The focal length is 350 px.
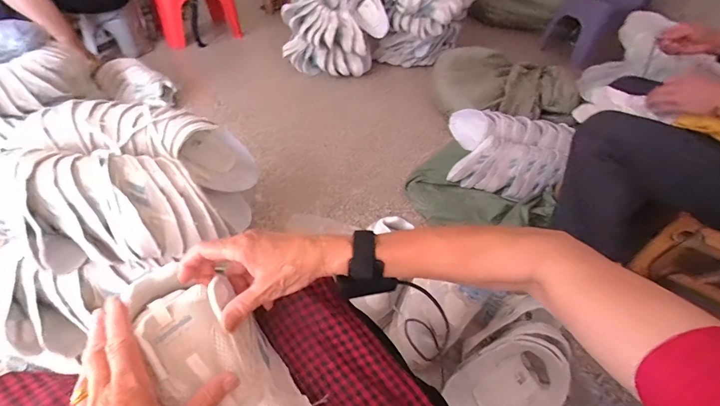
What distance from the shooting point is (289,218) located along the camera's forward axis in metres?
1.048

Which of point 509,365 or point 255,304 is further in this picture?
point 509,365

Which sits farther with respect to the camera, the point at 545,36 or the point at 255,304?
the point at 545,36

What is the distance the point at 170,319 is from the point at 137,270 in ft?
1.454

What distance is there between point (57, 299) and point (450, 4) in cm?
163.3

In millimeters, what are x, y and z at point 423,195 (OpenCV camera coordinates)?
(206, -23, 1127)

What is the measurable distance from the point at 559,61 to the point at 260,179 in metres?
2.066

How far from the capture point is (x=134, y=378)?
0.260m

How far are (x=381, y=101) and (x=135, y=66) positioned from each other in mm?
984

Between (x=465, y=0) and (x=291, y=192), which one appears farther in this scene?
(x=465, y=0)

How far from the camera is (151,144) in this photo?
0.740m

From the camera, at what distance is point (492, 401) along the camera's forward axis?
703mm

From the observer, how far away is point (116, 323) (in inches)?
11.19

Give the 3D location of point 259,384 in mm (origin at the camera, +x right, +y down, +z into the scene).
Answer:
(-95, 170, 328)

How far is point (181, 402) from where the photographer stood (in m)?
0.291

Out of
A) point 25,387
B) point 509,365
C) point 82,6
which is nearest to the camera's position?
point 25,387

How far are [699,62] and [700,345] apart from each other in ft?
3.984

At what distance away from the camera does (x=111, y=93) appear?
137.8 centimetres

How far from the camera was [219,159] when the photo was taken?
2.904ft

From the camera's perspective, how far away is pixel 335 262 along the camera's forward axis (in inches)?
13.77

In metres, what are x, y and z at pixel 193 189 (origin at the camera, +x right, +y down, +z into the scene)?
(-0.328, -0.026, 0.688)

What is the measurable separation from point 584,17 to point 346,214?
1.491 metres

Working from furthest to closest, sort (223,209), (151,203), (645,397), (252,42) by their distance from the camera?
(252,42), (223,209), (151,203), (645,397)
